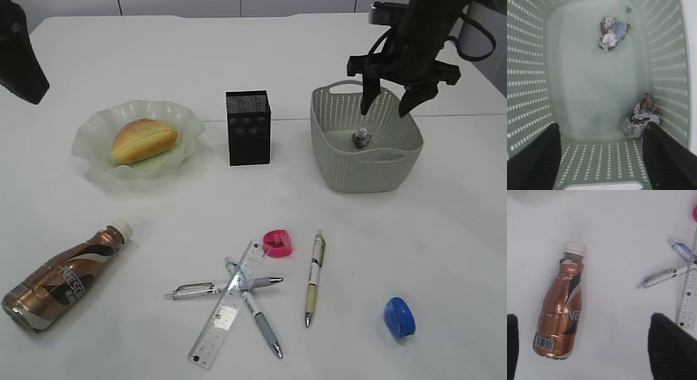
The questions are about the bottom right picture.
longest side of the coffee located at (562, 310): 16 cm.
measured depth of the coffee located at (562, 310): 35 cm.
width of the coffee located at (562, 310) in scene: 5 cm.
